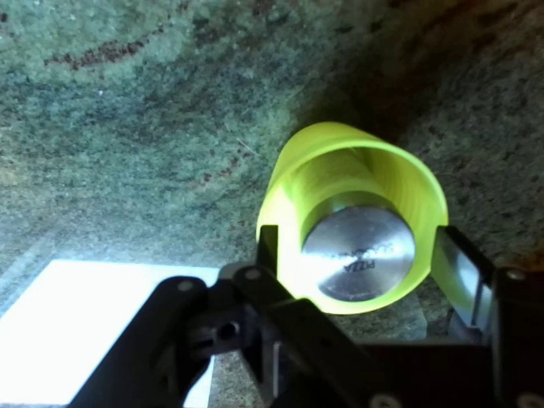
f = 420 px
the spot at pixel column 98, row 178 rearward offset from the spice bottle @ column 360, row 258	8.4 cm
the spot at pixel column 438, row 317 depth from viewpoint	28.7 cm
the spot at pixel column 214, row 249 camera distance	26.2 cm
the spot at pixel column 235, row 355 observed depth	29.6 cm
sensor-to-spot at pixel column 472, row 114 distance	23.2 cm
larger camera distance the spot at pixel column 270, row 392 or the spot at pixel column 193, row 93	The spot at pixel column 193, row 93
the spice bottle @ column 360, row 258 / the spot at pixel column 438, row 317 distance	16.3 cm
